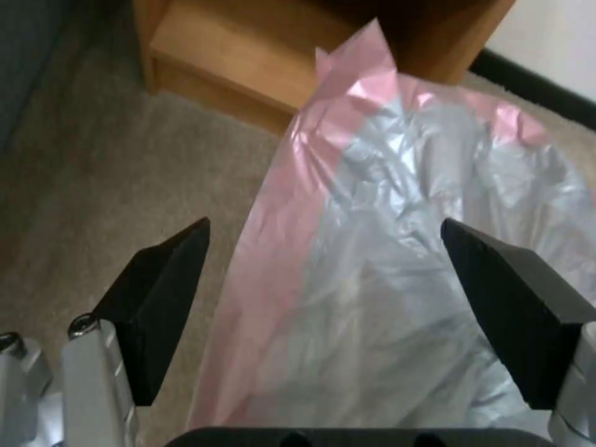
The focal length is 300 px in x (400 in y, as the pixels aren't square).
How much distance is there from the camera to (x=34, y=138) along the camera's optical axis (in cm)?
40.3

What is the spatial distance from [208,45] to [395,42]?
342mm

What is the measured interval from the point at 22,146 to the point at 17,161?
0.018 metres

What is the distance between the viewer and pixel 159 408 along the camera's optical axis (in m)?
0.351

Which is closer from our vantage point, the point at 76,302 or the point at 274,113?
the point at 76,302

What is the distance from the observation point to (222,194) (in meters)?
0.451

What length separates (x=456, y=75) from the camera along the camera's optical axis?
36.9cm

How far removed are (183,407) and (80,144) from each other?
0.994 ft

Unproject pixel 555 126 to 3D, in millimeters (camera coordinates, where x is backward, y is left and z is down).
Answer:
(-705, -606, -169)

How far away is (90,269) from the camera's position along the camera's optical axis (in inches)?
14.74

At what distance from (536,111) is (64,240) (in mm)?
933

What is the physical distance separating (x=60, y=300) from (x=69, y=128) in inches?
7.27

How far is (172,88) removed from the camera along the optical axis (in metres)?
0.474

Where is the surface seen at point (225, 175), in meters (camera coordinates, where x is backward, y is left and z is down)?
(-0.461, 0.110, -0.054)

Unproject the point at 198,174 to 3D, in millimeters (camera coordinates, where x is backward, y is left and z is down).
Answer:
(-451, 146, -53)

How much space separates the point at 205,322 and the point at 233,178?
0.165 meters

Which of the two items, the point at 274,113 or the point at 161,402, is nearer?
the point at 161,402

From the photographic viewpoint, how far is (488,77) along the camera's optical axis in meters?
0.676

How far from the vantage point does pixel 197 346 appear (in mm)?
383

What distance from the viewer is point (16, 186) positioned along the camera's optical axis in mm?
380
